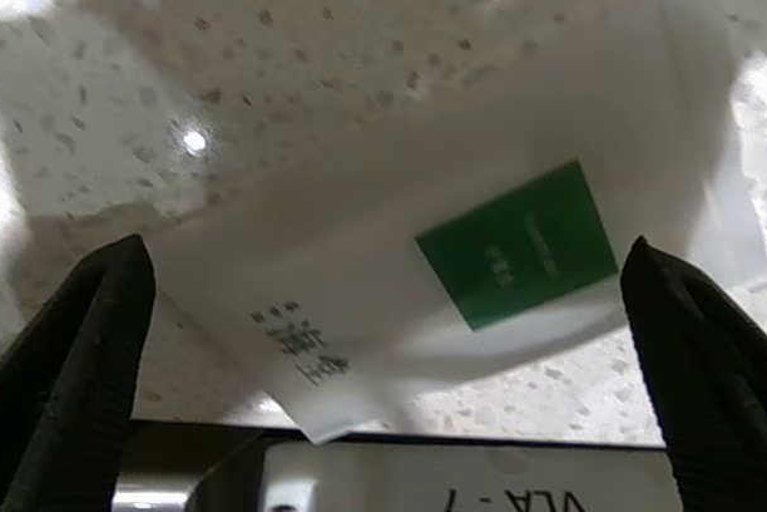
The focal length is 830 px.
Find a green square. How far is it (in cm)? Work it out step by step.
Pixel: (520, 252)
Edge pixels: (442, 282), (598, 216)
Span in pixels = sqrt((598 - 442)^2 + (282 - 216)^2) = 169 px
Physical span: about 2.8 cm
Distance = focal length * physical span / span in pixels = 830 * 2.8 / 169 = 13.8 cm
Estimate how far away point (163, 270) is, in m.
0.146
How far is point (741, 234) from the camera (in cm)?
14.9
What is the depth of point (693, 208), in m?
0.144
